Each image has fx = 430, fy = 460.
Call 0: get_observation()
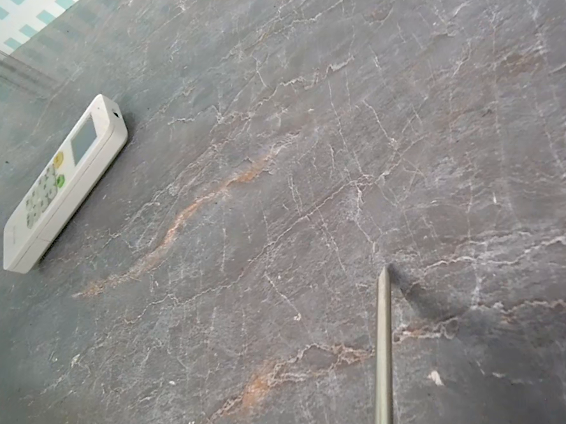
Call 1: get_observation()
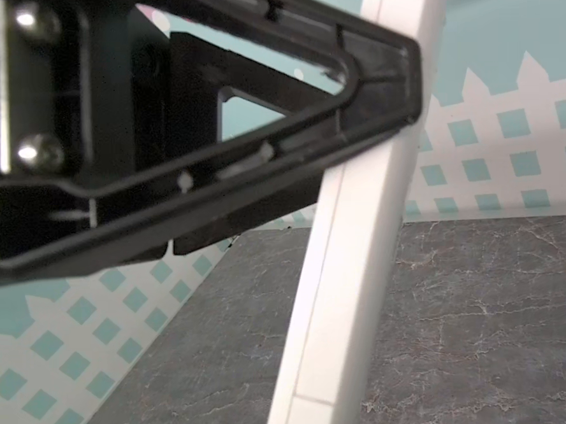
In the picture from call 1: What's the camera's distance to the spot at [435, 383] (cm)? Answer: 35.6
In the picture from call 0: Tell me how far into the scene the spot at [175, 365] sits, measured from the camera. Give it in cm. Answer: 21.6
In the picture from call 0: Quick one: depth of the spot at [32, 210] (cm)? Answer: 36.9
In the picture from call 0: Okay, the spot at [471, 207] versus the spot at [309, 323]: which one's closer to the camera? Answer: spot at [471, 207]
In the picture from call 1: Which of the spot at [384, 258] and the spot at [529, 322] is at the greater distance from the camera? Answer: spot at [529, 322]
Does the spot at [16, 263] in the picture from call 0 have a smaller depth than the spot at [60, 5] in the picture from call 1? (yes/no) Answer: No.
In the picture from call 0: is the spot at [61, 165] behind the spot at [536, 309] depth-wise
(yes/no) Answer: Yes.
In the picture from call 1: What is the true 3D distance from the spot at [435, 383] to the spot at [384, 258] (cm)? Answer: 31.7
